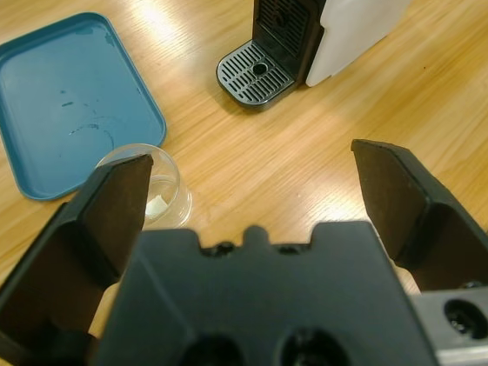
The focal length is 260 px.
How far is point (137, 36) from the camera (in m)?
0.361
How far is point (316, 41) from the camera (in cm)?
26.9
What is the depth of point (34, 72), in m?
0.331
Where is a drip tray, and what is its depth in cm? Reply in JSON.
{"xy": [249, 74], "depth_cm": 32.0}
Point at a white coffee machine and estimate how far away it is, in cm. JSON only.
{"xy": [326, 3], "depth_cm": 22.0}
